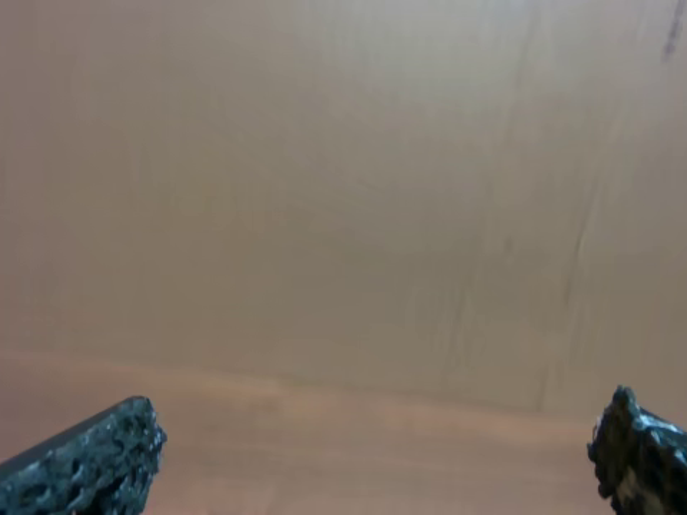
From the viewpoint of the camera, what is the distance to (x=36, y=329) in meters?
0.646

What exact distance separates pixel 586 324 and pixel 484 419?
20.0 centimetres

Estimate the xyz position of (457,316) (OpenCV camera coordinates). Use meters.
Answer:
(0.159, 0.082, 0.634)

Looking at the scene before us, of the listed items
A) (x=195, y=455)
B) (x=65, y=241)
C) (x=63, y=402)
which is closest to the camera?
(x=195, y=455)

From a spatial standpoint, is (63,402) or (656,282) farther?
(656,282)

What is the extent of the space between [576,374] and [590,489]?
0.621 ft

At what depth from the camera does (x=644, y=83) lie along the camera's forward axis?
0.573 m

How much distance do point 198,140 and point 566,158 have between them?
47.8cm

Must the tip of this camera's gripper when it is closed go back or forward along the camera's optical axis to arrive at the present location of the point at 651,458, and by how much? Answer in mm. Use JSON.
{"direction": "back", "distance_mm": 20}

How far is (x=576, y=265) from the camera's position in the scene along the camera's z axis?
619 mm

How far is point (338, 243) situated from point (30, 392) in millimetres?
390

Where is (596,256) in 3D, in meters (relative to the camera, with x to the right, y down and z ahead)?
(0.352, -0.001, 0.616)

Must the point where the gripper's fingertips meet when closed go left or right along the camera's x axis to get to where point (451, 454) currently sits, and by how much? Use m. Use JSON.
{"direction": "right", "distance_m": 0.118}

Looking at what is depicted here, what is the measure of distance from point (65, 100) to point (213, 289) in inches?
11.40

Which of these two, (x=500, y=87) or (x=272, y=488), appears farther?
(x=500, y=87)

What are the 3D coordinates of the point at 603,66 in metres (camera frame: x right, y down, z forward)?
(0.338, -0.249, 0.572)

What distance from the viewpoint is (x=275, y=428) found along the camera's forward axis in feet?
1.773

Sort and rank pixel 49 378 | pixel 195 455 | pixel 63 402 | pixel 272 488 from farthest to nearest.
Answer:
pixel 49 378 > pixel 63 402 > pixel 195 455 > pixel 272 488

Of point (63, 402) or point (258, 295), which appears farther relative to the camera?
point (258, 295)

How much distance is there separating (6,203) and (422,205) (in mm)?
525

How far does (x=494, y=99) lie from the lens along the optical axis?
1.931ft

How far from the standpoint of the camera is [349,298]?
63.1 centimetres

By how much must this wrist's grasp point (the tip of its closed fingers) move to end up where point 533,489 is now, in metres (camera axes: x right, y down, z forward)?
(0.196, 0.217, 0.385)

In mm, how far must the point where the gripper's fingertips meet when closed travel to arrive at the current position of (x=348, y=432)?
484

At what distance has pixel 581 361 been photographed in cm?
64.1

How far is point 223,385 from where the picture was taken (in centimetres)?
62.3

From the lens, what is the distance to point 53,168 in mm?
609
